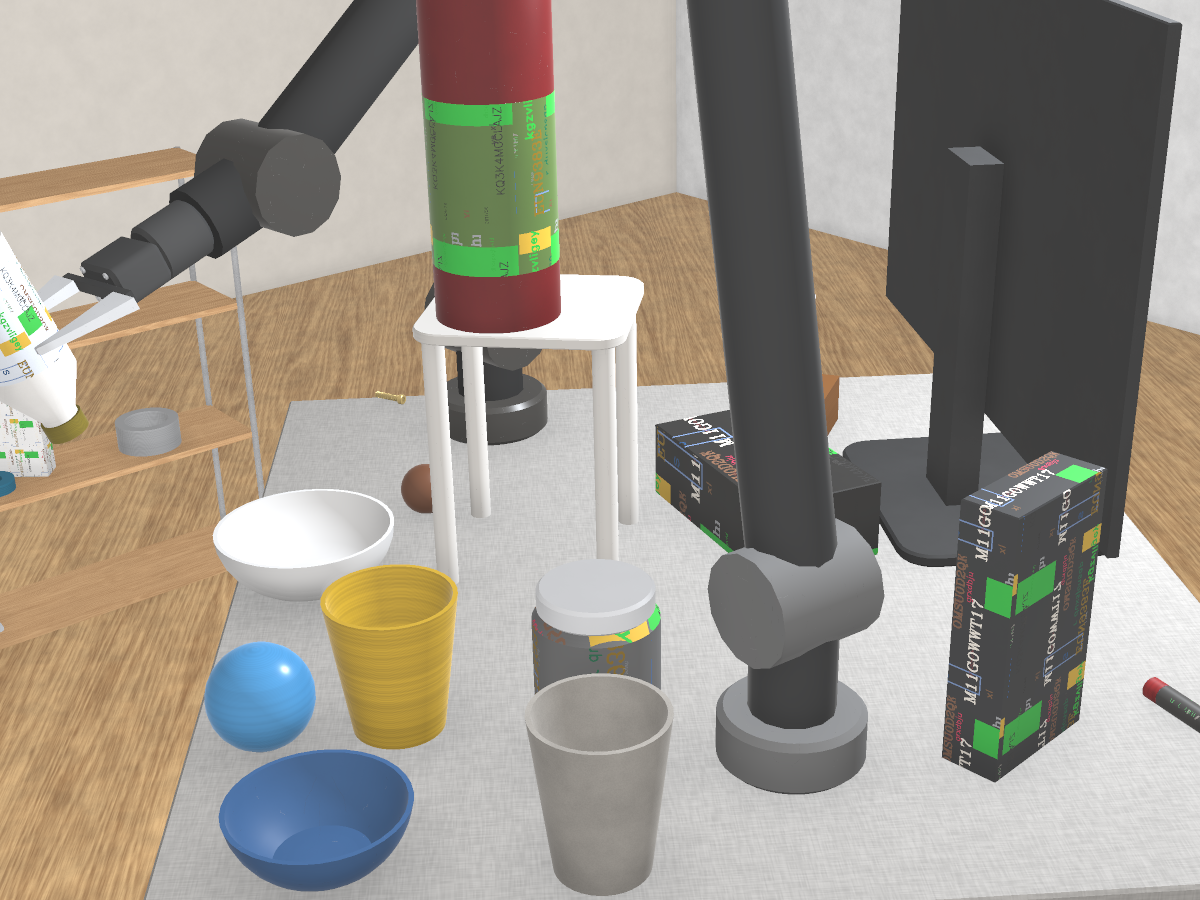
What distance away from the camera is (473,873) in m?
0.888

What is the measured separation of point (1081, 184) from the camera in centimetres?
103.3

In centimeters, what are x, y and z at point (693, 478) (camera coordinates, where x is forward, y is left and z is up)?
(126.1, -7.2, -2.2)

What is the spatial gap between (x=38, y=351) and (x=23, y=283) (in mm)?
46

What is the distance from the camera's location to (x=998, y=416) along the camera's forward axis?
3.998 feet

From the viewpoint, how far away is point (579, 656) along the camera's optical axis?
91.5 cm

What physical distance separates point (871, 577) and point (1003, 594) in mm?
73

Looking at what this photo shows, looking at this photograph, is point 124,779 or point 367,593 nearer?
point 367,593

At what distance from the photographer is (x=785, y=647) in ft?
2.960

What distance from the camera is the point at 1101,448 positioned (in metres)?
1.026

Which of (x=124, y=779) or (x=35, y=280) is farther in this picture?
(x=35, y=280)

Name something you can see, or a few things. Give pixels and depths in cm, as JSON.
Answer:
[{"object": "cup", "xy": [600, 787], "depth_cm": 83.0}]

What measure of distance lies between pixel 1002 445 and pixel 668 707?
62.1 cm

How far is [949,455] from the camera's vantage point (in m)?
1.258

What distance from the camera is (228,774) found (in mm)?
979

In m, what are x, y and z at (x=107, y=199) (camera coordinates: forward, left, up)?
(4.143, 1.252, 0.637)

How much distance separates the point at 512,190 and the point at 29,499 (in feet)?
6.109

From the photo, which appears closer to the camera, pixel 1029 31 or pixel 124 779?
pixel 1029 31
